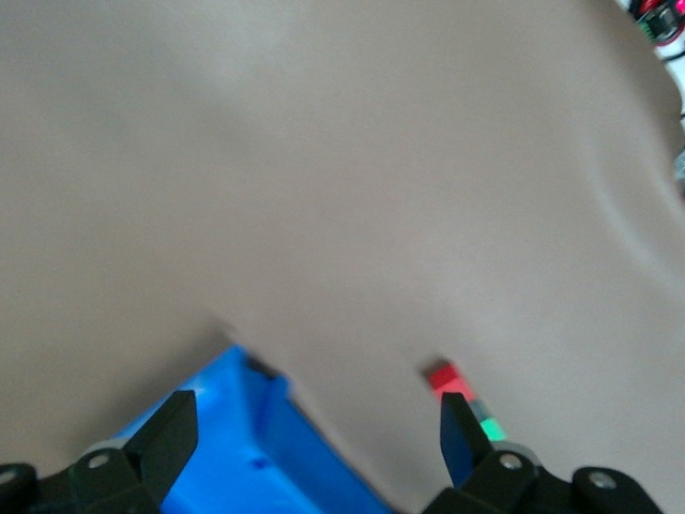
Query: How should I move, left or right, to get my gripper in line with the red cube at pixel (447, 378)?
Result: The answer is right.
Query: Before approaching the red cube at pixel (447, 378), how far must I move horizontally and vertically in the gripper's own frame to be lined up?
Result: The gripper should go 13.1 cm to the right and 10.4 cm down.
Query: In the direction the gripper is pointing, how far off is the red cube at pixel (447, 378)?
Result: Approximately 31.8 cm.
